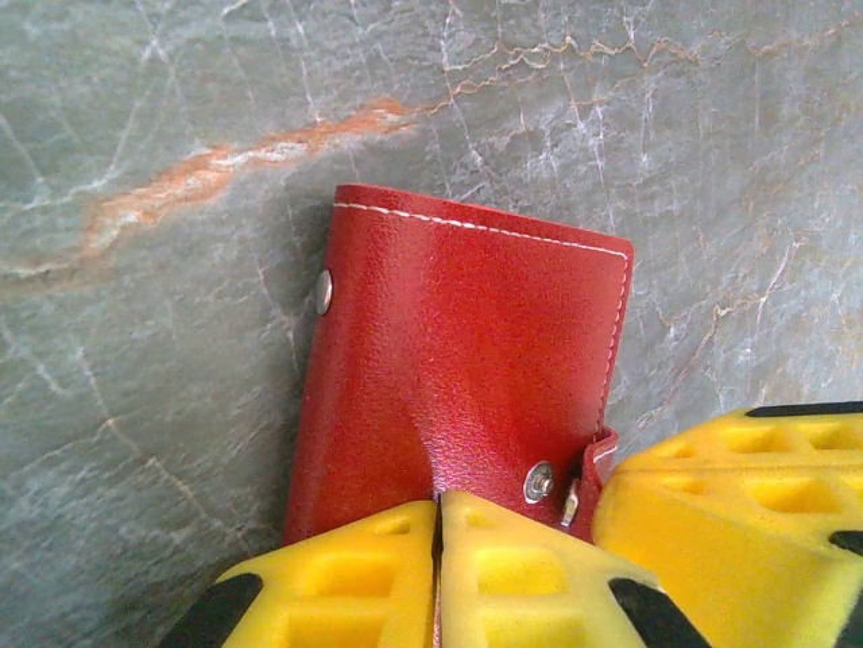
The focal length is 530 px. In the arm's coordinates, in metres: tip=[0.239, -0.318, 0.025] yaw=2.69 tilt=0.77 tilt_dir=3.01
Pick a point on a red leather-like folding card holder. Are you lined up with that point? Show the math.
Red leather-like folding card holder: at (460, 365)
Going straight down, the gripper lands at: (383, 491)
Gap right in the image ≈ 0.005 m
Gap up in the image ≈ 0.028 m
Image right, in the arm's axes = (cos(yaw), sin(yaw)) = (cos(2.69), sin(2.69)) = (-0.900, 0.436)
Image up, in the arm's axes = (-sin(yaw), cos(yaw)) = (-0.436, -0.900)
Move = gap right × image right + gap up × image up = 0.005 × (-0.900, 0.436) + 0.028 × (-0.436, -0.900) = (-0.017, -0.023) m
Goal = tip + move = (0.239, -0.318) + (-0.017, -0.023) = (0.222, -0.341) m
Length of the move = √((-0.017)² + (-0.023)²) = 0.029 m
Lined up (within 0.02 m)? 0.029 ≥ 0.02, so no
